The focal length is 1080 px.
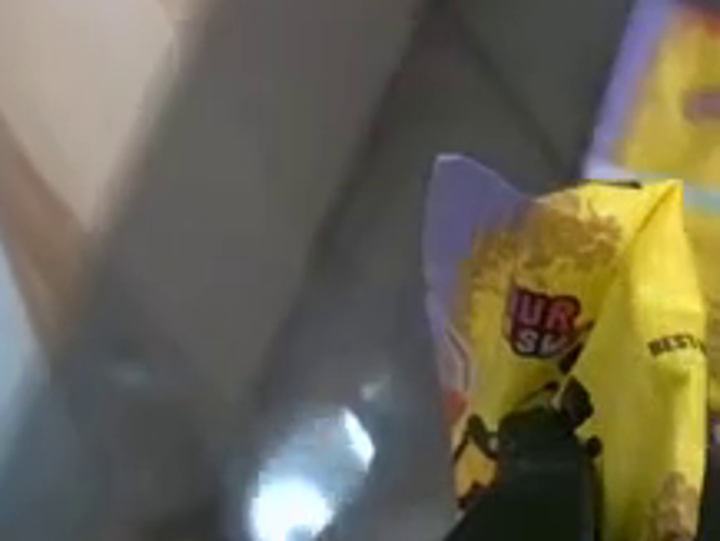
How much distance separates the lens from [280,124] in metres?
0.247

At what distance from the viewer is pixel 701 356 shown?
85 mm

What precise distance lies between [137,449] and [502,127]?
10.6cm

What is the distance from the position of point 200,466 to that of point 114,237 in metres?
0.054

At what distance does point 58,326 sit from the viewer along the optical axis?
25.0 centimetres

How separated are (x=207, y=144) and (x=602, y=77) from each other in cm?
8.8

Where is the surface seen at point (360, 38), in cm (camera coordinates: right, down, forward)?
(0.1, -5.2, 24.5)

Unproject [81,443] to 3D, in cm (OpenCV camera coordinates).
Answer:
(-5.9, 3.7, 24.5)

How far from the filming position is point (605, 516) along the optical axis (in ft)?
0.295

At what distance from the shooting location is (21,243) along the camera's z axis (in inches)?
10.03

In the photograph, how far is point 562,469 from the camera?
0.091 meters

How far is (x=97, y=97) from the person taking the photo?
25.5 cm

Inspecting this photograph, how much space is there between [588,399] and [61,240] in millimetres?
175

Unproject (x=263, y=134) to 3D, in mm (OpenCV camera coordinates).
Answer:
(-20, -30, 247)

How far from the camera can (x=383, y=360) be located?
0.771 feet

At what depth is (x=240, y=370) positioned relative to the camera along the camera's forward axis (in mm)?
242

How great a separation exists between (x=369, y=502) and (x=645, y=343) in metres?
0.152
